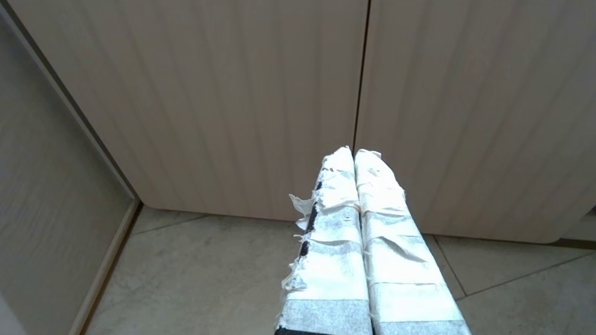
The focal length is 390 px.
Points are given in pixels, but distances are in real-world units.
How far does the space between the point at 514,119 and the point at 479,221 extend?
277 millimetres

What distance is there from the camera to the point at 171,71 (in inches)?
21.02

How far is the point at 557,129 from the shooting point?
20.25 inches

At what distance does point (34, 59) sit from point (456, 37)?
58.1cm

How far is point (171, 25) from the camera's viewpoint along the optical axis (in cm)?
47.7

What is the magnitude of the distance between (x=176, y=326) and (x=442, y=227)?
55.3cm

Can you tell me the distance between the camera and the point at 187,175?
73.4 cm

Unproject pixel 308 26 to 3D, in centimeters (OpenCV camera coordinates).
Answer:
(1.3, -15.9, 45.1)

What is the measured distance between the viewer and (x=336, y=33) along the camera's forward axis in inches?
17.79

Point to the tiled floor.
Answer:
[200, 289]

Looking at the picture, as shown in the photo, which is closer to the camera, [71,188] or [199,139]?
[199,139]

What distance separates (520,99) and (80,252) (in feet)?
2.509

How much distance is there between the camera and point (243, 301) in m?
0.763

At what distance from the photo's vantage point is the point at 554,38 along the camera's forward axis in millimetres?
416

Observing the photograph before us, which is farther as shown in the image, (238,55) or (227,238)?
(227,238)

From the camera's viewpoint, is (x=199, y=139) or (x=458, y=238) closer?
(x=199, y=139)

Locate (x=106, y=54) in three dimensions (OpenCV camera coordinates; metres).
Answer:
(-0.247, -0.146, 0.526)

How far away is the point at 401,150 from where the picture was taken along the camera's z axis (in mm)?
595
